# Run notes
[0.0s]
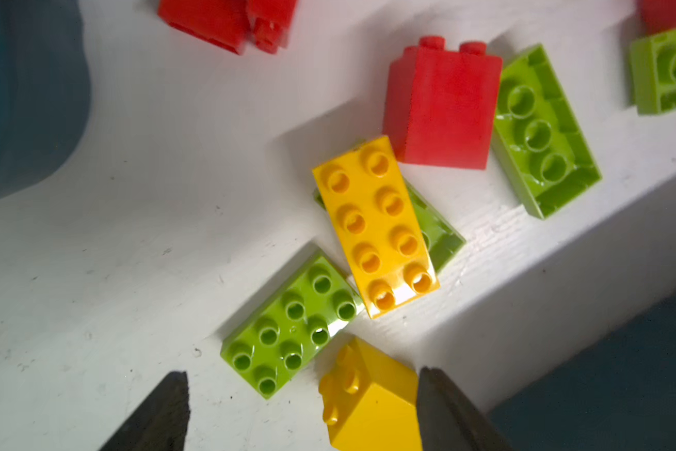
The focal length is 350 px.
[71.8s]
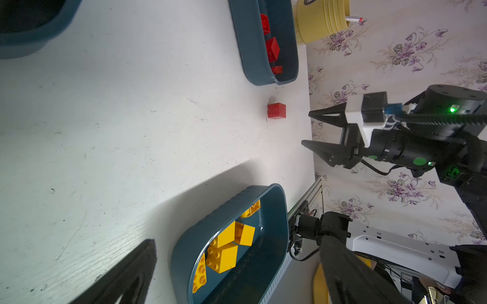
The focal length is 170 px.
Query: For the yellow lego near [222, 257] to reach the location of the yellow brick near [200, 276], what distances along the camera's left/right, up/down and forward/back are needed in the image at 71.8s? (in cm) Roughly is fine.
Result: left by 3, then down by 2, then back by 1
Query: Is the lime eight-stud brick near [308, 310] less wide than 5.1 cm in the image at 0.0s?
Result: yes
